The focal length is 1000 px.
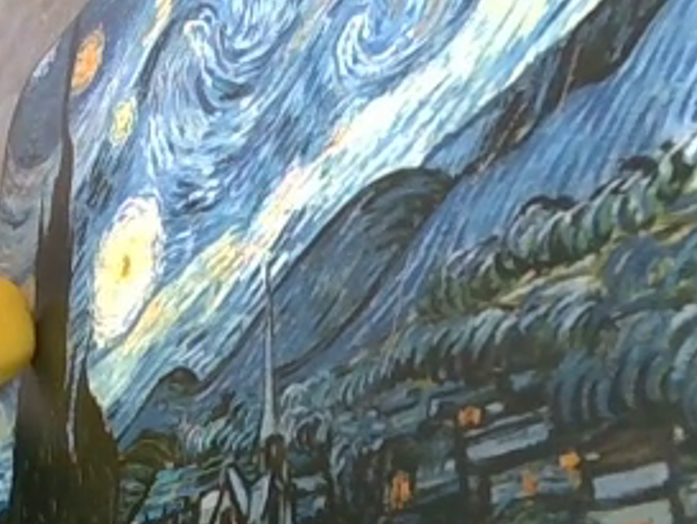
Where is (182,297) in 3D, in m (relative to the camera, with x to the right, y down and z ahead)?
(-0.022, 0.005, 0.133)

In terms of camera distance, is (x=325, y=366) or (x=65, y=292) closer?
(x=325, y=366)

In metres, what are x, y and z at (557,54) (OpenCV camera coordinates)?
(0.018, -0.018, 0.088)

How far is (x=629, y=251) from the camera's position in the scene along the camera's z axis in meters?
0.08

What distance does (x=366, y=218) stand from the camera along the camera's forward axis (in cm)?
10.4

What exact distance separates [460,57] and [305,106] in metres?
0.03

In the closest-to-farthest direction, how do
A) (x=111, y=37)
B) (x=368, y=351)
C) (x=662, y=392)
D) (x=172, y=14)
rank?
(x=662, y=392) < (x=368, y=351) < (x=172, y=14) < (x=111, y=37)

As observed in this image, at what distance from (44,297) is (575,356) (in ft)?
0.39

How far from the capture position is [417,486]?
0.286 ft

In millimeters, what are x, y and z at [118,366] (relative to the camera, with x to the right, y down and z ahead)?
(-33, 15, 143)

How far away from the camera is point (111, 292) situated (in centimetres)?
15.2

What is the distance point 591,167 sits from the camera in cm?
8.1

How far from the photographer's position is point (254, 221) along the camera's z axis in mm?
123

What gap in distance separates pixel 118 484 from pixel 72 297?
0.137ft

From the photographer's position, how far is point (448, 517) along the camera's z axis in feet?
0.27

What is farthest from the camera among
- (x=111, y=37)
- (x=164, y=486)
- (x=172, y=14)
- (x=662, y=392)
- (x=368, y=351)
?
(x=111, y=37)

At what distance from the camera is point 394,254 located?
3.89 inches

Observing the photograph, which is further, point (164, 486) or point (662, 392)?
point (164, 486)

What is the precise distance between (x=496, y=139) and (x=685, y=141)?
2.1cm

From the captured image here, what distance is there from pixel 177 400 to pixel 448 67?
2.16 inches

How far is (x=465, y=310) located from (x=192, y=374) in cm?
4.8

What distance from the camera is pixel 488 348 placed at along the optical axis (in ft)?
0.28
